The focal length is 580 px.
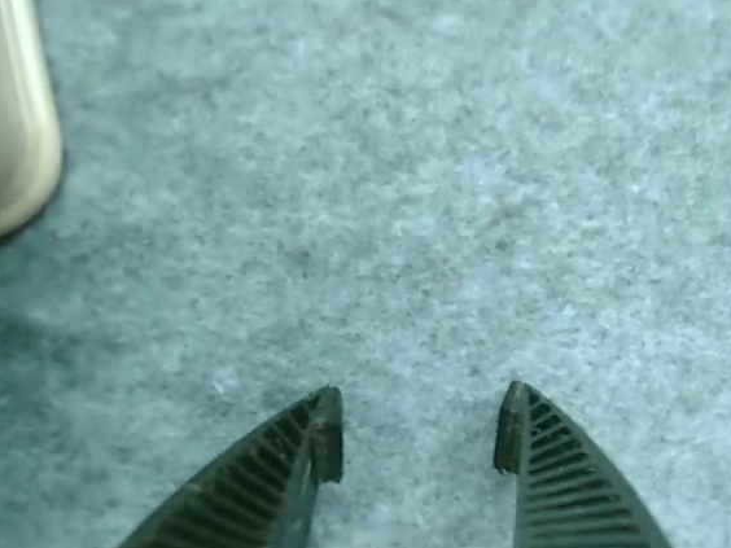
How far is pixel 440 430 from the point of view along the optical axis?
0.413 feet

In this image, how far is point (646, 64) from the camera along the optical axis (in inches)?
5.28

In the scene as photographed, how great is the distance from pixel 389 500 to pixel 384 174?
0.071 m

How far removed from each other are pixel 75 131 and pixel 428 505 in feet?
0.357

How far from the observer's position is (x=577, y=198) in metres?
0.131

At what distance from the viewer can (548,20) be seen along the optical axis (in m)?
0.134

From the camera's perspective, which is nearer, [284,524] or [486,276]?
[284,524]

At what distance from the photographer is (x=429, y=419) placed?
0.414ft

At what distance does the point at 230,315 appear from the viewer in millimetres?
126

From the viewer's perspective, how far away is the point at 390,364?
0.126 metres

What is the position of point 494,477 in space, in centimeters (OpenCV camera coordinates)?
(2.8, 4.4, 12.6)

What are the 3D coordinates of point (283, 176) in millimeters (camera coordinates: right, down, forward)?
(-18, -21, 128)

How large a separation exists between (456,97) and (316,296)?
54 mm

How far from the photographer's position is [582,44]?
0.134m

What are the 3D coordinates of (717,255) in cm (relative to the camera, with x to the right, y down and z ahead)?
(8.1, -0.4, 13.2)

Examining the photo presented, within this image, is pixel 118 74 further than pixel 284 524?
Yes

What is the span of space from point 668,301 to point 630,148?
3.6 cm

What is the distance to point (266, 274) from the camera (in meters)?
0.127
